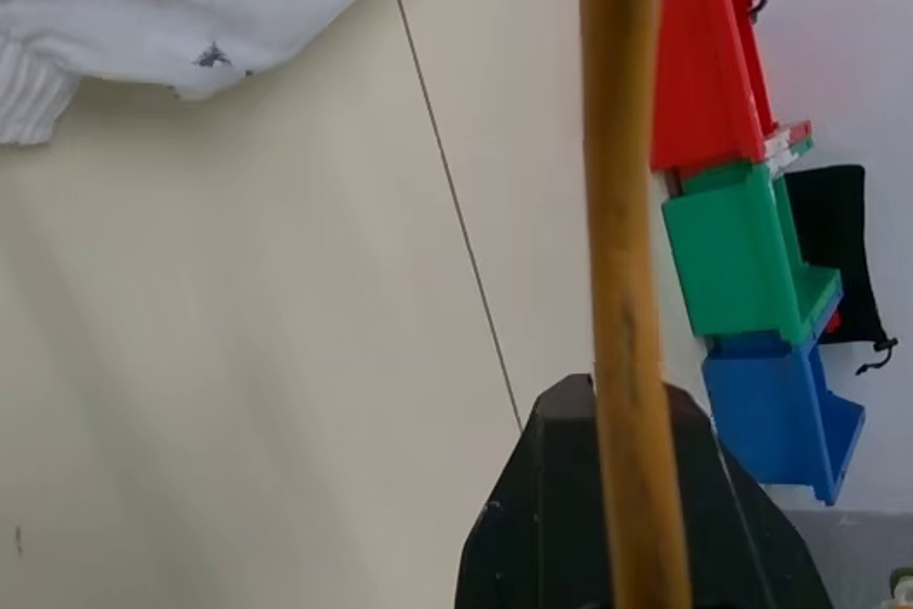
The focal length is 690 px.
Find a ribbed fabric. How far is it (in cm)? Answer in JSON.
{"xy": [31, 87], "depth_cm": 14.9}
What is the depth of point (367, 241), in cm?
24.4
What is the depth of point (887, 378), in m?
0.644
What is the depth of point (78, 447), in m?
0.161
